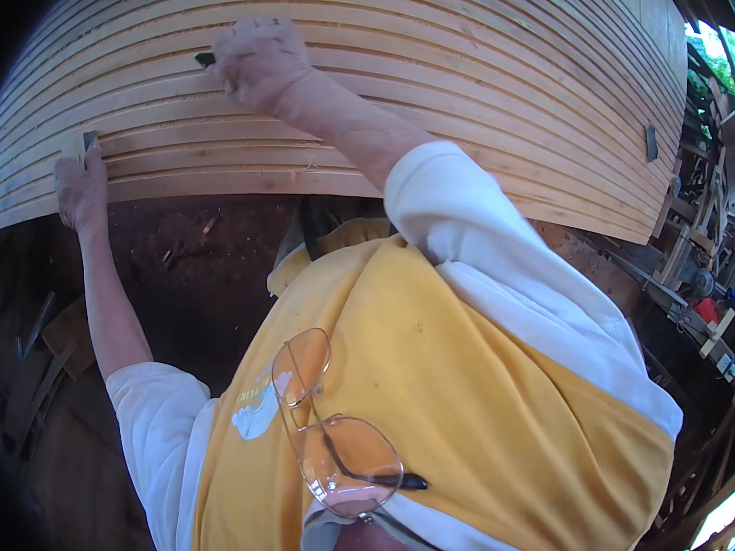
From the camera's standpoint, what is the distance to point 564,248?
1604 millimetres

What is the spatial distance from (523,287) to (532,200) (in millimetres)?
364

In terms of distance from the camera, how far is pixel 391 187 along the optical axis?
0.250 metres

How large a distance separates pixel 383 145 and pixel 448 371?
7.76 inches

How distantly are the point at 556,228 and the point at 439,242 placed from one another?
1816 millimetres

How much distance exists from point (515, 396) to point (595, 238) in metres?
1.636

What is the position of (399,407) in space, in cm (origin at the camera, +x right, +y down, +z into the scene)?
(1.5, 6.7, 13.1)

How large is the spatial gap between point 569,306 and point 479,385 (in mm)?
88

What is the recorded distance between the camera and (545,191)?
43.4cm

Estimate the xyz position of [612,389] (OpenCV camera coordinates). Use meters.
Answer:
(0.118, 0.057, 0.090)

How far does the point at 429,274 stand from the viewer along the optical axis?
191mm

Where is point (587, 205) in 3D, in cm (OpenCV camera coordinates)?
(48.4, -15.9, 47.3)

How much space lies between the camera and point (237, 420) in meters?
0.187

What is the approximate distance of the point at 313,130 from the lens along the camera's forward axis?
0.799ft

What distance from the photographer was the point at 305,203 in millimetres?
683

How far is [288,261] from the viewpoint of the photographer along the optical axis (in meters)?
0.534

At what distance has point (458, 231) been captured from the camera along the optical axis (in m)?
0.227
